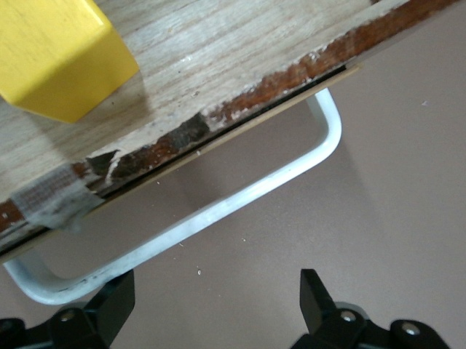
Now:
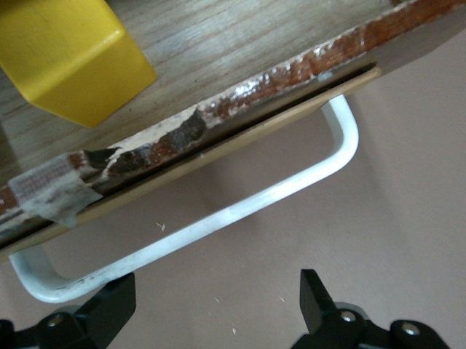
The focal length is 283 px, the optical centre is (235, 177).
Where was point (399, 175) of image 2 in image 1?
[349, 117]
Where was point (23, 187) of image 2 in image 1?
moved
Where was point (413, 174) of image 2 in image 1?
[362, 115]
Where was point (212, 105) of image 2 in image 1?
moved
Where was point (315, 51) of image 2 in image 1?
moved
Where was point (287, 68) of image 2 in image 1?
moved
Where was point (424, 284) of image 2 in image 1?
[371, 216]
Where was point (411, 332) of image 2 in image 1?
on the gripper
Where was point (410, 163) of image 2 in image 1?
[359, 105]
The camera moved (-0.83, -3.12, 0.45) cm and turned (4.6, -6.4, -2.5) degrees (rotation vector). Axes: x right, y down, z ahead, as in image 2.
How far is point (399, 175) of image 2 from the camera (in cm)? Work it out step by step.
Match in image 1: (349, 117)
Lens distortion: small
Corrected for the turn = (349, 117) rotated by (-4.6, 6.4, 2.5) degrees = (388, 144)
Shift in y = 144 - 175 = -31 px
Pixels from centre = 144 - 177 = -33 px
Depth = (focal length * move down - pixels from centre * move ahead) / shift = (283 * (-3.12) - (-33) * 0.45) / (-31) = (-882.96 - (-14.85)) / (-31) = -868.11 / (-31) = 28.0 cm
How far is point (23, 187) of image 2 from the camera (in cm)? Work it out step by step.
Match in image 1: it moved, so can't triangulate
Estimated depth: about 9.5 cm
